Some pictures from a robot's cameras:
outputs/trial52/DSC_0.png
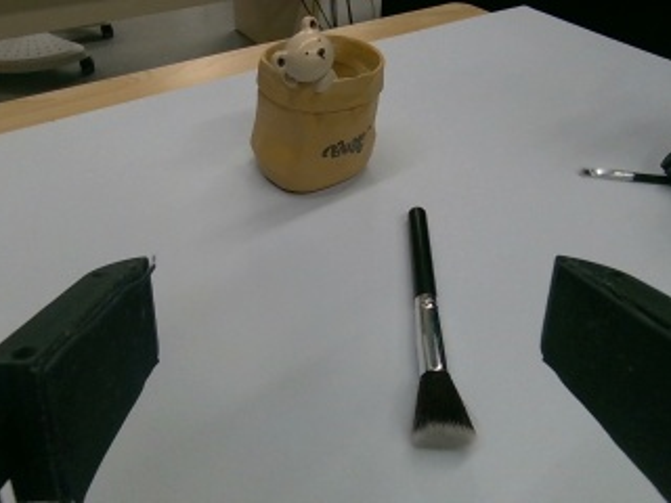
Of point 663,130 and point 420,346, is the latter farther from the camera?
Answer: no
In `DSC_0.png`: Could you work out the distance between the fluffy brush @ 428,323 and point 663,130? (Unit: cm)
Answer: 32.6cm
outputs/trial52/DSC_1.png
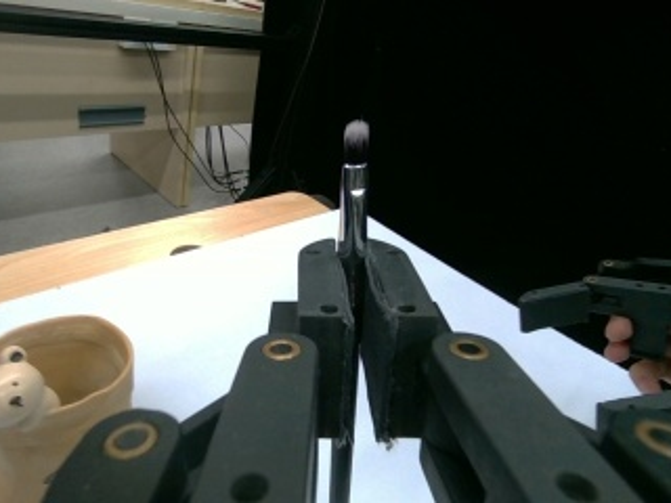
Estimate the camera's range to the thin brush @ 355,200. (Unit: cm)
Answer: 9.5cm
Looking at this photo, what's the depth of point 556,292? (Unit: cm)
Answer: 27.7cm
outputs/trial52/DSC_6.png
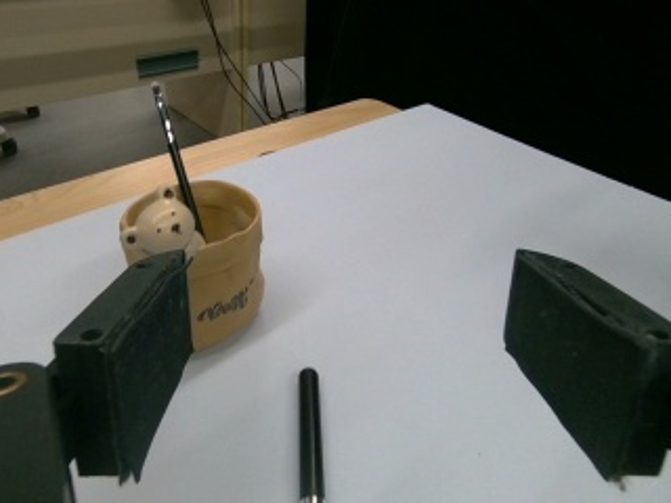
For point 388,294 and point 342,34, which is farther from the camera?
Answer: point 342,34
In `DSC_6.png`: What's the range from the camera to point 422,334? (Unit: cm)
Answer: 30.4cm
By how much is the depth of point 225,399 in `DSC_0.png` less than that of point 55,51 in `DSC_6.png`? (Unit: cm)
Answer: 97.5cm
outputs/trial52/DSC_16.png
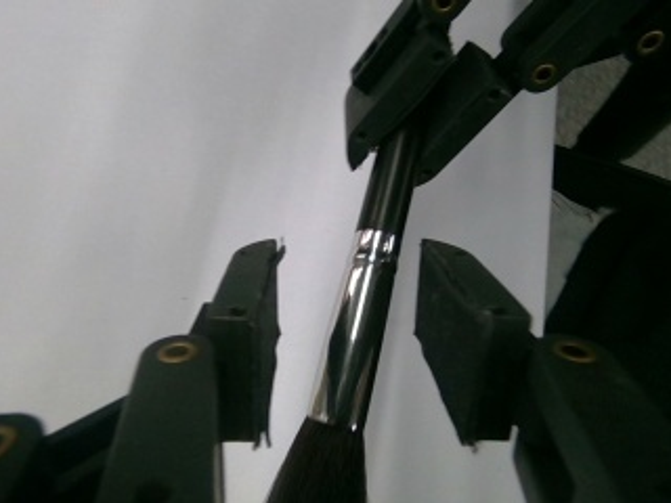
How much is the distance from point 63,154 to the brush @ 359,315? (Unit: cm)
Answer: 18.7cm
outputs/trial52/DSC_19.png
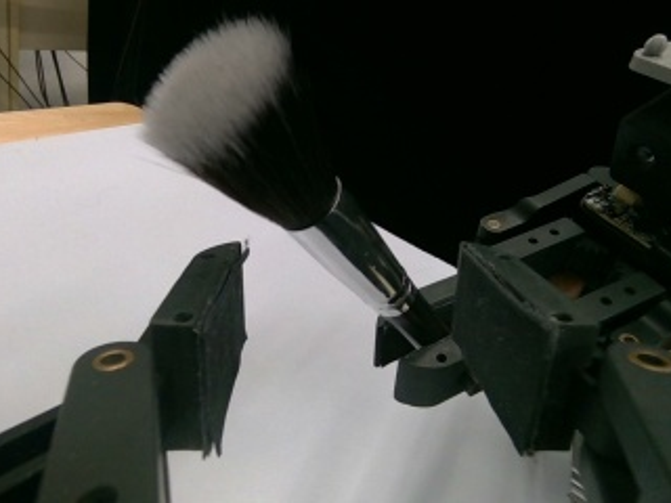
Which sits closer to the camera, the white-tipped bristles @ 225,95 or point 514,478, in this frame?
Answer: the white-tipped bristles @ 225,95
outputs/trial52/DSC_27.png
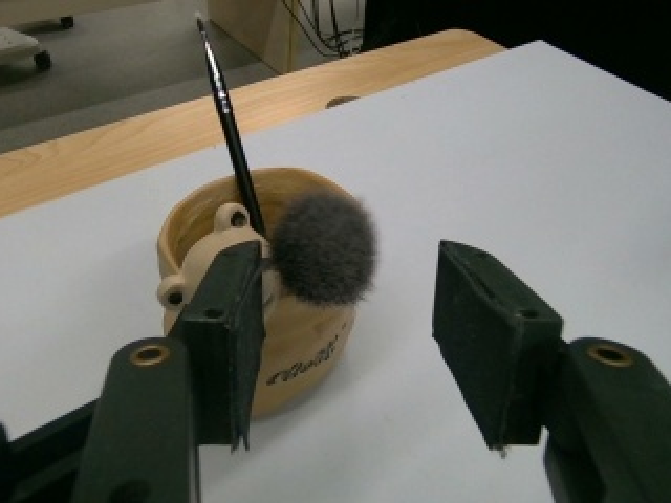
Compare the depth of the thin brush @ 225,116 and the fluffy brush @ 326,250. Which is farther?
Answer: the thin brush
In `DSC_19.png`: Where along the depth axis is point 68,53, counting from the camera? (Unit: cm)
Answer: 157.8cm
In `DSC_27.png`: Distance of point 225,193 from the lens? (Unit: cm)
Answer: 18.2cm
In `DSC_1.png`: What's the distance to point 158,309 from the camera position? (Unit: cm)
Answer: 38.5cm
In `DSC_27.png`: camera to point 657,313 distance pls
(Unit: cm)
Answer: 26.5cm
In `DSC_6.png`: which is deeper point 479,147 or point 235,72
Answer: point 235,72
